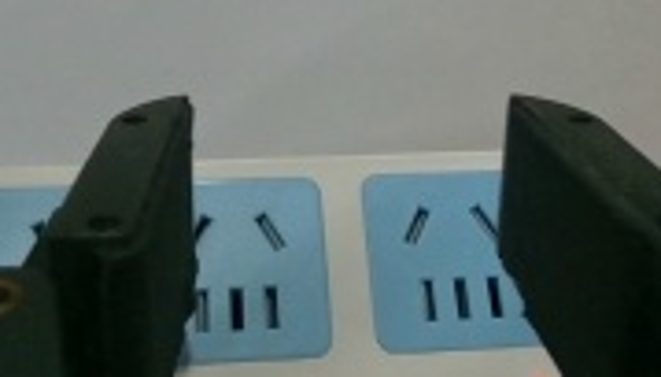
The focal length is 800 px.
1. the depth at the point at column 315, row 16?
Its depth is about 0.205 meters.
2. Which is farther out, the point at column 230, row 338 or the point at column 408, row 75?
The point at column 408, row 75 is the farther one.
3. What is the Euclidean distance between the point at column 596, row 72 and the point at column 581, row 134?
0.124 meters or so.
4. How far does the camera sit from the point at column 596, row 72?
I'd say 0.209 meters.
